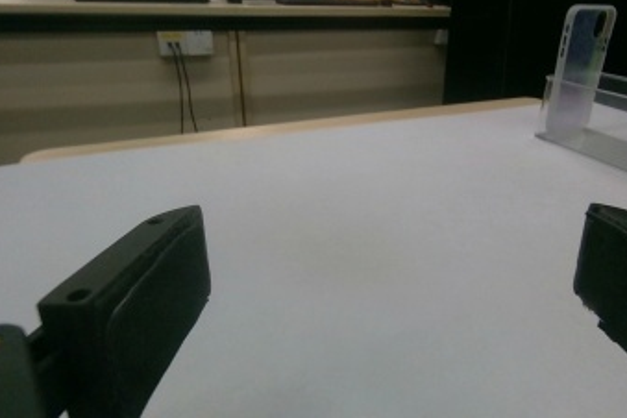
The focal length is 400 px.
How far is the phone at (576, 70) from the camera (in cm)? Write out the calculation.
Real size ≈ 14.6 cm
Edges: (561, 135), (593, 6)
Apparent size = √((593 - 561)² + (135 - 6)²) = 133 px
Depth = focal length × real size / apparent size = 400 × 14.6 / 133 = 43.9 cm
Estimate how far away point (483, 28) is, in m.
1.414
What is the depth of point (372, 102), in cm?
185.8
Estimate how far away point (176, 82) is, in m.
1.375
